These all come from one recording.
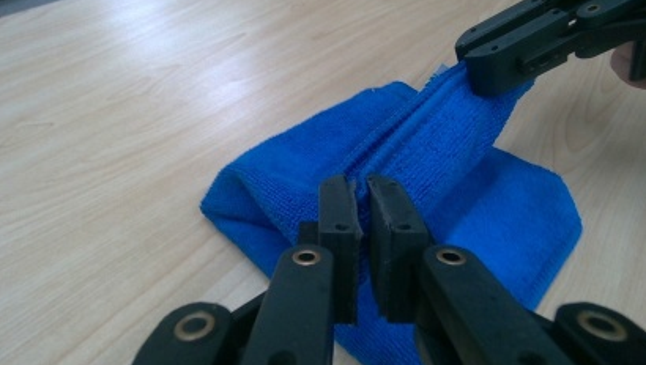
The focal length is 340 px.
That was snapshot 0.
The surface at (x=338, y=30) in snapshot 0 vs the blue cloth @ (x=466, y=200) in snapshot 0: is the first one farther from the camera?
Yes.
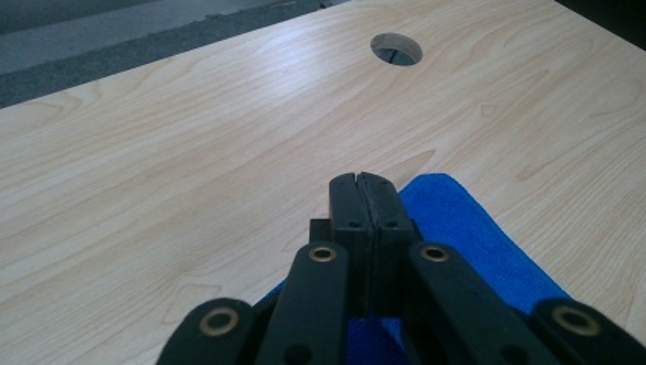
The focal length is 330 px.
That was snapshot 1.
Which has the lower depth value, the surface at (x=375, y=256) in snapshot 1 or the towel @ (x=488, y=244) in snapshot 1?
surface at (x=375, y=256) in snapshot 1
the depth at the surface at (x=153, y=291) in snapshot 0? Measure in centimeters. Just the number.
16.0
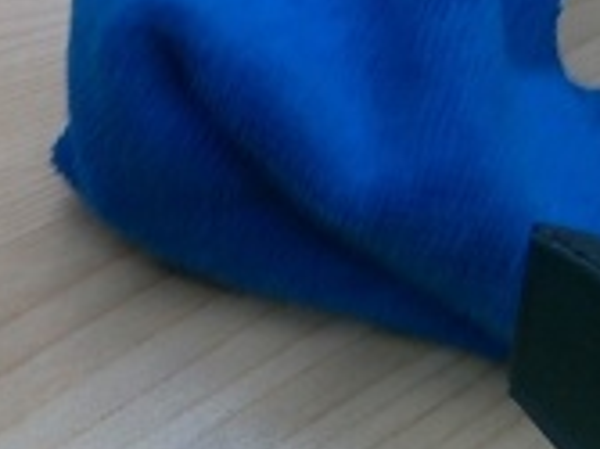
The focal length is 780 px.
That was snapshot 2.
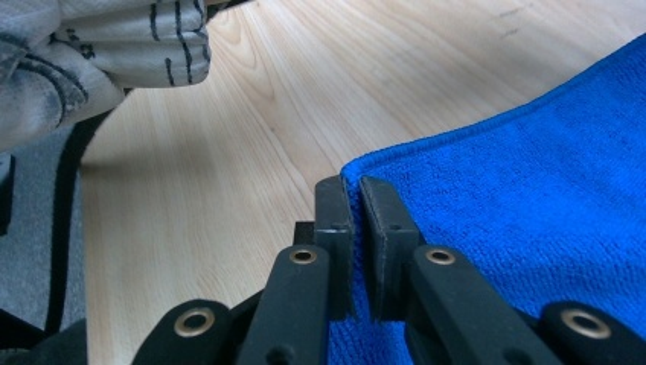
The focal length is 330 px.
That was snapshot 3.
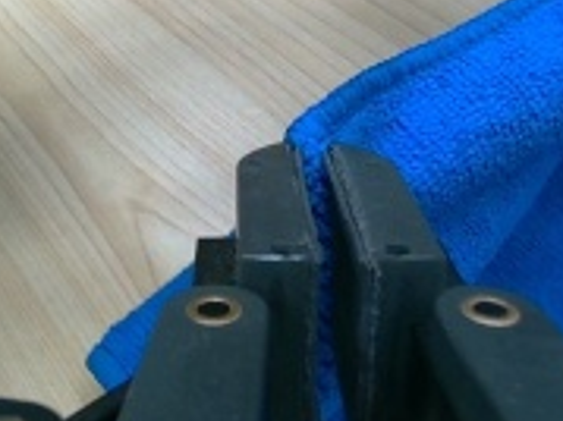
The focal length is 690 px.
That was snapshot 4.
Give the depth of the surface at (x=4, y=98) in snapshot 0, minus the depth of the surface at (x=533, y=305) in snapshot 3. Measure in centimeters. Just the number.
13.4
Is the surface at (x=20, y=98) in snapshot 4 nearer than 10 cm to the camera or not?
No.
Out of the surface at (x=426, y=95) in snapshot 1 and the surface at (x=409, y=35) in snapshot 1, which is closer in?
surface at (x=426, y=95) in snapshot 1
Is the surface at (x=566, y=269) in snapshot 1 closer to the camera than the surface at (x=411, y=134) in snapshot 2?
No.
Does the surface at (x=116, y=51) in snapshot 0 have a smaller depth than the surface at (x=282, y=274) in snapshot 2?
No.
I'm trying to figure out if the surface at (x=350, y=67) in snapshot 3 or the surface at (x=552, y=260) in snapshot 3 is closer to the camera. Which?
surface at (x=552, y=260) in snapshot 3
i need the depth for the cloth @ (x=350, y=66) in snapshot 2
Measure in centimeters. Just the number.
13.9
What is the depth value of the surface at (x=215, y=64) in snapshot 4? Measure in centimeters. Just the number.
25.1
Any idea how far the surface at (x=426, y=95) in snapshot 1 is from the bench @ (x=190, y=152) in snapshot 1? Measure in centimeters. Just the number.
19.0
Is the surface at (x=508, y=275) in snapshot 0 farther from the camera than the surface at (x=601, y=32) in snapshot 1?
No.
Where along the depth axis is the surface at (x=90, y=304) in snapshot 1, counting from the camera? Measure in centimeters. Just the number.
16.2
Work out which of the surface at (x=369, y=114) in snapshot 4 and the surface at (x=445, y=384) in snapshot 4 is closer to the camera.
surface at (x=445, y=384) in snapshot 4
